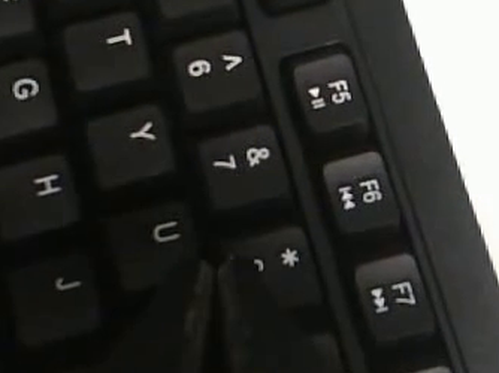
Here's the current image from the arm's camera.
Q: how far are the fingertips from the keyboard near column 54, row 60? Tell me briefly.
The keyboard near column 54, row 60 is 2.4 inches away.
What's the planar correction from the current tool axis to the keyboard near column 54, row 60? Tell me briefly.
The gripper should go 1.2 inches left and 1.6 inches up.
